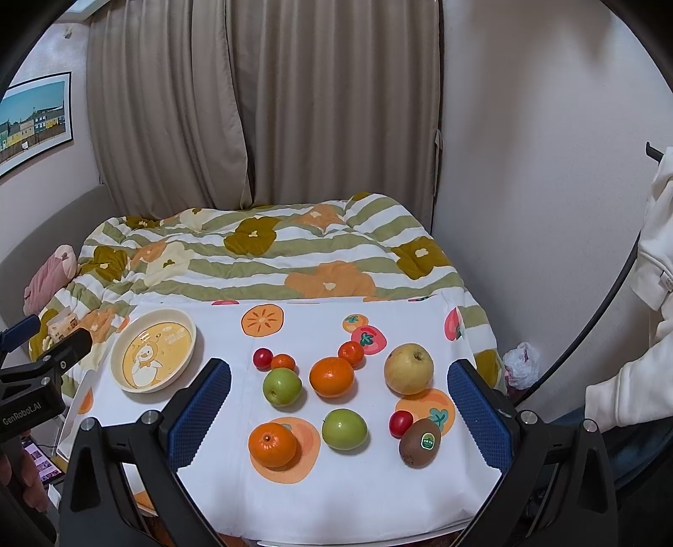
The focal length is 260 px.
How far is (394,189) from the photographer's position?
1.40 metres

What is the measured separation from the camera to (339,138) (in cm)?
120.5

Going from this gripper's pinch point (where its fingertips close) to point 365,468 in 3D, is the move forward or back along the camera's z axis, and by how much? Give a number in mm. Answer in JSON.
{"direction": "forward", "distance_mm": 130}

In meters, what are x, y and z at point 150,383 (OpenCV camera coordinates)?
(-0.313, 0.161, 0.329)

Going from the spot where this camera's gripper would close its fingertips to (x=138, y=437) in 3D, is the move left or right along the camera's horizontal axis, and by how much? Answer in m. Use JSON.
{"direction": "left", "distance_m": 0.064}

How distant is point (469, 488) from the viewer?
0.22 meters

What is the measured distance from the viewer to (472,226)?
1.02 meters

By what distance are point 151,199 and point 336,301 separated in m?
1.52

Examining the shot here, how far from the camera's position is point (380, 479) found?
0.24 m

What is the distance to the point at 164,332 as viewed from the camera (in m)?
0.42

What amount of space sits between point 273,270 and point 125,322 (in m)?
0.54

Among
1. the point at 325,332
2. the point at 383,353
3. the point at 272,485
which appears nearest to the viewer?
the point at 272,485

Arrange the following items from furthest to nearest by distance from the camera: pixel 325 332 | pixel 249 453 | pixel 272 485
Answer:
pixel 325 332
pixel 249 453
pixel 272 485

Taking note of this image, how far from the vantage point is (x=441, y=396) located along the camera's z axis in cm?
33.3

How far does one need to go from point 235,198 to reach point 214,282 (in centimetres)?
59.6

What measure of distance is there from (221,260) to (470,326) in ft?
2.95

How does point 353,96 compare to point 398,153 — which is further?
point 398,153

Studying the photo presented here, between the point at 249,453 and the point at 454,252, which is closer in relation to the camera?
the point at 249,453

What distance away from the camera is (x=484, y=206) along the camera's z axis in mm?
902

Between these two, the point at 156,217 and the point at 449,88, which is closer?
the point at 449,88

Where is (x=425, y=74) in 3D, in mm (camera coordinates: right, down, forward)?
(460, -1112, 939)

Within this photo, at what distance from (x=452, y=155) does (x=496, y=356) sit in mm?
998

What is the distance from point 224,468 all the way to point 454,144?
1.44m

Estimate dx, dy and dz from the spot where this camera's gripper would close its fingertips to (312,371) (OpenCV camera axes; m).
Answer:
(-0.033, 0.076, 0.205)

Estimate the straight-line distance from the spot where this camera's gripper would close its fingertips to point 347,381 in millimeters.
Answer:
211

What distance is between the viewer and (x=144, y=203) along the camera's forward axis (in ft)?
4.16

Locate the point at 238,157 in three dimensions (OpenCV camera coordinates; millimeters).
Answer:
(-472, -626, 1064)
